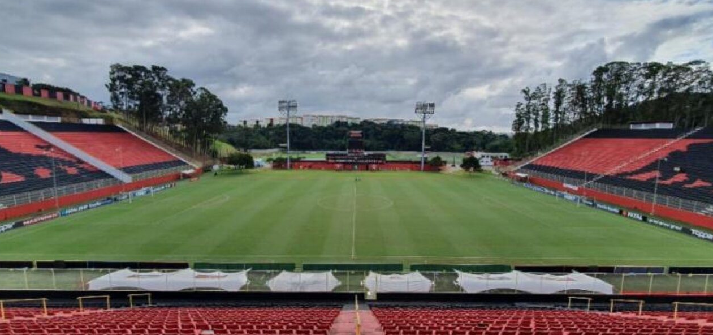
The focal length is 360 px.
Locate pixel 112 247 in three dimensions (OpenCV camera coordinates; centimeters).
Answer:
(-1558, 512, 2328)

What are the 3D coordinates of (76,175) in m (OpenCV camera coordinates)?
(-31.65, 0.94, 41.16)

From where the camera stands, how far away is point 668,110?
61394mm

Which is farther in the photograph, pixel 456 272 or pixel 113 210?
pixel 113 210

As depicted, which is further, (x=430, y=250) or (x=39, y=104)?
(x=39, y=104)

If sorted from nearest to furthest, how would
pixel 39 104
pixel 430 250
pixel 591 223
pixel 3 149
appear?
pixel 430 250 < pixel 591 223 < pixel 3 149 < pixel 39 104

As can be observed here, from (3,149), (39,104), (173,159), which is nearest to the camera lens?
(3,149)

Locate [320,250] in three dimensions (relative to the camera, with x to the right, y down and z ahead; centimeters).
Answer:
(-231, 528, 2320)

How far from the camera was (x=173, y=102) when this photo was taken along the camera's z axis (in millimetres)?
75179

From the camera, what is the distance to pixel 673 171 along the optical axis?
39.7m

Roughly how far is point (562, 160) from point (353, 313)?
55.2m

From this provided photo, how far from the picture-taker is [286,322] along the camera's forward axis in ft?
35.2

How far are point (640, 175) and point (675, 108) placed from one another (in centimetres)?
2903

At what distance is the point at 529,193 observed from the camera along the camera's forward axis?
152 ft

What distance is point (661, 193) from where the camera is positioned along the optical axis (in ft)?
118

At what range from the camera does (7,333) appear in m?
8.03

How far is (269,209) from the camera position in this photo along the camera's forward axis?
34.7 meters

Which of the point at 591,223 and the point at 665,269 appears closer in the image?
the point at 665,269

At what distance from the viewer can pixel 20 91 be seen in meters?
74.0

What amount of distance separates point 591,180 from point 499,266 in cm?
3542

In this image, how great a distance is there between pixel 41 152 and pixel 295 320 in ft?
158

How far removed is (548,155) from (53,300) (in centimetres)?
6812

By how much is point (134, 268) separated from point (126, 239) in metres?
7.91
